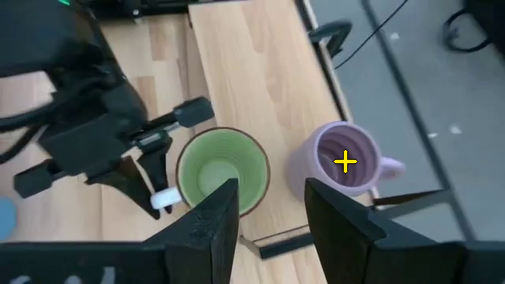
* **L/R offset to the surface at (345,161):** Right 4.3 inches
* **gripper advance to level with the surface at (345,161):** 7.8 inches
